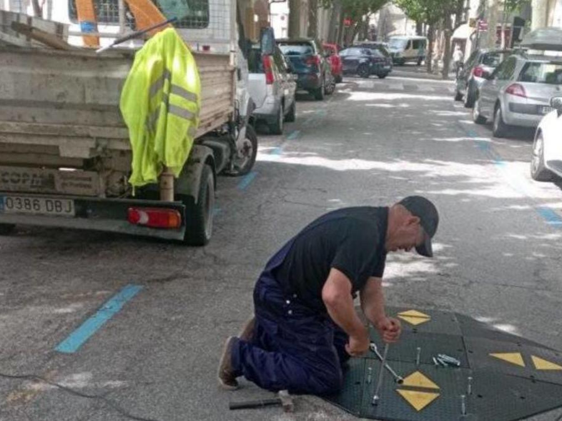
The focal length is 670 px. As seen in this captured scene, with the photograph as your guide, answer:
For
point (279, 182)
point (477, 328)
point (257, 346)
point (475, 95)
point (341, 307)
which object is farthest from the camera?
point (475, 95)

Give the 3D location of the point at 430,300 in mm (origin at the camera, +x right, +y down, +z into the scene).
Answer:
(1126, 682, 5077)

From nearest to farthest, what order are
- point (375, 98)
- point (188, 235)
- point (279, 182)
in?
1. point (188, 235)
2. point (279, 182)
3. point (375, 98)

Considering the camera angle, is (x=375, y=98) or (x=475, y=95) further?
(x=375, y=98)

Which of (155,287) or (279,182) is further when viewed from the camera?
(279,182)

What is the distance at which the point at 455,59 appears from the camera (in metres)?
55.8

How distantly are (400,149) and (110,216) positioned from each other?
7932 millimetres

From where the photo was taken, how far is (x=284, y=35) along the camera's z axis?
40.4 metres

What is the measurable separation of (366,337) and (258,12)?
6253 mm

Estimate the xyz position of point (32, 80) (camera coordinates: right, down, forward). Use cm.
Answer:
(-170, -89, 463)

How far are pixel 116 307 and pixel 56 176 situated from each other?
116cm

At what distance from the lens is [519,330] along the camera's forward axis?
4.60m

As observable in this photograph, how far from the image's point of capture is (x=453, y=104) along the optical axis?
71.0ft

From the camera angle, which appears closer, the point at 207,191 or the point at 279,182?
the point at 207,191

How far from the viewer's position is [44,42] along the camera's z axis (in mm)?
5424

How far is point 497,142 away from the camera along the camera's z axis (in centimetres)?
1366

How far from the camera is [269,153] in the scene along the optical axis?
11258 mm

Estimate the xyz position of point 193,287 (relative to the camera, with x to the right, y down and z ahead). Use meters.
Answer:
(-0.66, 0.58, 5.08)

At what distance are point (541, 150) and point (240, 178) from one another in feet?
14.2

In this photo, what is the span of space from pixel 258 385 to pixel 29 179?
262 cm

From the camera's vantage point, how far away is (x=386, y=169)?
397 inches

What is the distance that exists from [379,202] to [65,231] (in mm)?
3620

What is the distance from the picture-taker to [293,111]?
15.2 metres
